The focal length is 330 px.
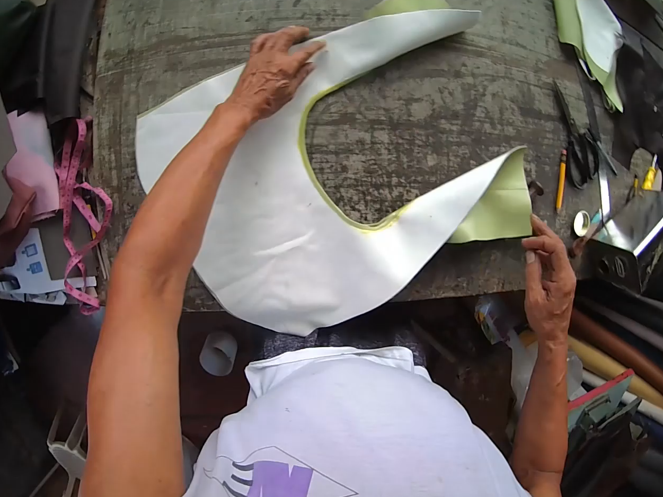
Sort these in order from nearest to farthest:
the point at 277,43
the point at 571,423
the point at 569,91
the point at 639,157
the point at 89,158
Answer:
1. the point at 277,43
2. the point at 89,158
3. the point at 569,91
4. the point at 639,157
5. the point at 571,423

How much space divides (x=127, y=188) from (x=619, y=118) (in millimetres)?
952

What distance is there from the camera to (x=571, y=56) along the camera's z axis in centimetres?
42.6

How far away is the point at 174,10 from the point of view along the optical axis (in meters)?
0.36

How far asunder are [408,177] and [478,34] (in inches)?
11.21

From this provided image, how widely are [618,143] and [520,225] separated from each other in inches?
14.11

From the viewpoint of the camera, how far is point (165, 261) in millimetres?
263

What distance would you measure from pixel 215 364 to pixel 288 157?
42.59 inches

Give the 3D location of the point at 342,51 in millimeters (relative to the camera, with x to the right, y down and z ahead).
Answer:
(15, -278, 398)

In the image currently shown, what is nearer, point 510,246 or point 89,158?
point 89,158

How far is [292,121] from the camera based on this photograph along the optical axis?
16.93 inches

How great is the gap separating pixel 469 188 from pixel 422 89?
167 mm

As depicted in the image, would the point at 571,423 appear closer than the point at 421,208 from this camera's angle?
No

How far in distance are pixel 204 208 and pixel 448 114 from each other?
1.252ft

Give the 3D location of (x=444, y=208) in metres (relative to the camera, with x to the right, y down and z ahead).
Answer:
(0.167, -0.059, 0.458)

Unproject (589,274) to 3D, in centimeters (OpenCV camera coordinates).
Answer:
(58.4, 6.2, 56.4)

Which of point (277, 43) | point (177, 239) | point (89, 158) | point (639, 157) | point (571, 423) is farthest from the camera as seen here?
point (571, 423)

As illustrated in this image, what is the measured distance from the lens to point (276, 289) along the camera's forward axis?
1.645 ft

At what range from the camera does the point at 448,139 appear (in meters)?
0.47

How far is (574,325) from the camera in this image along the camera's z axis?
4.663 feet

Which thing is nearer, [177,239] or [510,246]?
[177,239]

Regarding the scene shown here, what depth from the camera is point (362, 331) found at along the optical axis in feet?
2.04

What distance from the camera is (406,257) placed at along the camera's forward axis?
0.47 meters
